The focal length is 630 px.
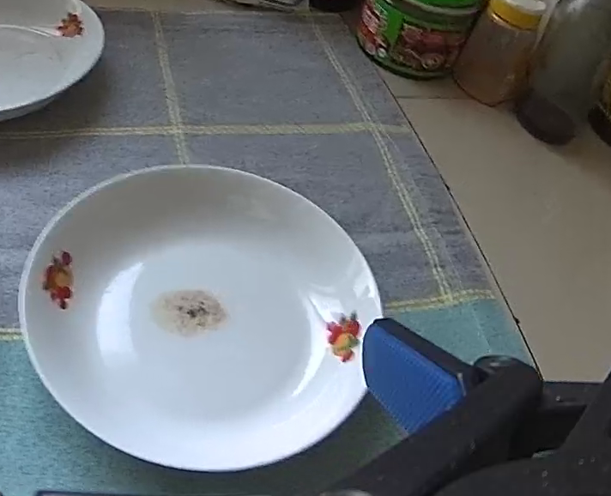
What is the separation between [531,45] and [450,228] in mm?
193

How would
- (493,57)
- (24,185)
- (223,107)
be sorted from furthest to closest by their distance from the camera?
(493,57) > (223,107) > (24,185)

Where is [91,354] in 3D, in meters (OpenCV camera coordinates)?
(-0.108, 0.057, 0.310)

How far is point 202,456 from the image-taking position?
276mm

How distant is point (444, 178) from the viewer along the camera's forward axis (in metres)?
0.469

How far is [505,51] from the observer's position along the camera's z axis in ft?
1.662

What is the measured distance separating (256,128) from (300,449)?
25.8cm

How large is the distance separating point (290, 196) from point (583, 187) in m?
0.277

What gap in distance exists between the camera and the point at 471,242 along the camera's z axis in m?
0.435

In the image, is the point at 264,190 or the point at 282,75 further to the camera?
the point at 282,75

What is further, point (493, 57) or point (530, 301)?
point (493, 57)

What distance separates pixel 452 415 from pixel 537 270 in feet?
1.254

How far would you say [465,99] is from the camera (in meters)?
0.539

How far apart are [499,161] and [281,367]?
10.54 inches

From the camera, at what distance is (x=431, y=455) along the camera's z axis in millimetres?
73

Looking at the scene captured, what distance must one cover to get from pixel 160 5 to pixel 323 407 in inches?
15.89

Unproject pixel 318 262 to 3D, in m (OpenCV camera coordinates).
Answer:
(0.008, 0.008, 0.368)

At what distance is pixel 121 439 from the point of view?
0.267 meters

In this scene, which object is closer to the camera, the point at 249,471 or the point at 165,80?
the point at 249,471

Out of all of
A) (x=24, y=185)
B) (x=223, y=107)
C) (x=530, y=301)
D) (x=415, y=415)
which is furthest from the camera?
(x=223, y=107)

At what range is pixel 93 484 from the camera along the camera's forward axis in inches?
10.71

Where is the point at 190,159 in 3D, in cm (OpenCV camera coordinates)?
(-7.8, -6.1, 42.5)

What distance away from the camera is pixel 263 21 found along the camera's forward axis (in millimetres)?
551
